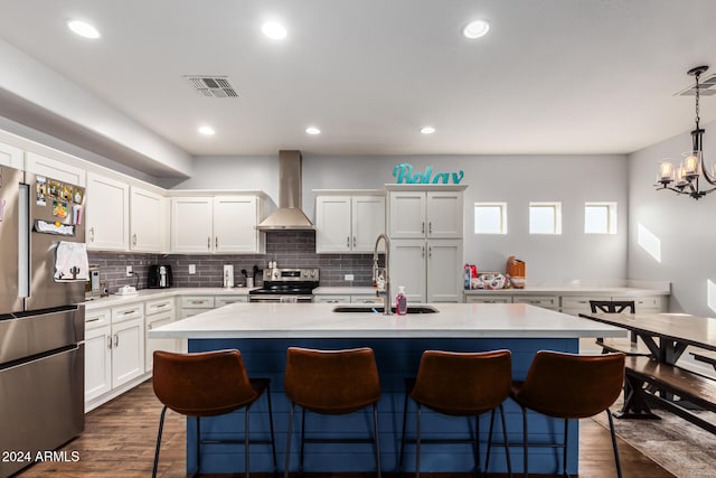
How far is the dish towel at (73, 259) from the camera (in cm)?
266.3
